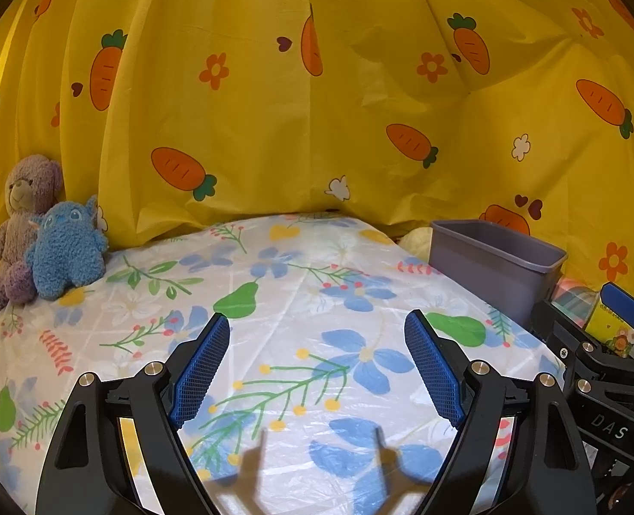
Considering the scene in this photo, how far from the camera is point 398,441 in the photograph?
16.5cm

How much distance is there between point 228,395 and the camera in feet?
0.666

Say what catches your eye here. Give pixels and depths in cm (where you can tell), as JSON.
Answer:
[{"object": "purple teddy bear", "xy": [19, 215]}, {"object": "floral table cover", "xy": [303, 318], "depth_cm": 31.0}, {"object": "yellow carrot-print curtain", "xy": [321, 103], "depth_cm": 42.5}, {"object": "blue plush toy", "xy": [67, 254]}]

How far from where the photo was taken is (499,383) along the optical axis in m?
0.062

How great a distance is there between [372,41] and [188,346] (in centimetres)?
67.7

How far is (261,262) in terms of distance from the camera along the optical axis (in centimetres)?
43.3

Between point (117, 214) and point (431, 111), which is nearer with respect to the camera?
point (117, 214)

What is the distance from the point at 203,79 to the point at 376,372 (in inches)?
23.23

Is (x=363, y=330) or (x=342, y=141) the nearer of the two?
(x=363, y=330)

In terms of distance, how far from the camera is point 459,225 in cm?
46.2

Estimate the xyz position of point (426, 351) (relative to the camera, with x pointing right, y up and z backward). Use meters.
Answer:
(0.043, -0.037, -0.091)

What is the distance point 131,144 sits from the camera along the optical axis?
1.133 feet

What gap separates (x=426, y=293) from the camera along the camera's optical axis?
1.155 ft

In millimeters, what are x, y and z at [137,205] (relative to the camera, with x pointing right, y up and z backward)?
(-349, 99, -414)

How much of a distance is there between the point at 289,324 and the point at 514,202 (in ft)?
1.889

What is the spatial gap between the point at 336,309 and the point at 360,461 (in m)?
0.197

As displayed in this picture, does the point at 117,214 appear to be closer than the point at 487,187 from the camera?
Yes

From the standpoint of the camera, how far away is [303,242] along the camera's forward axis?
47.9 centimetres
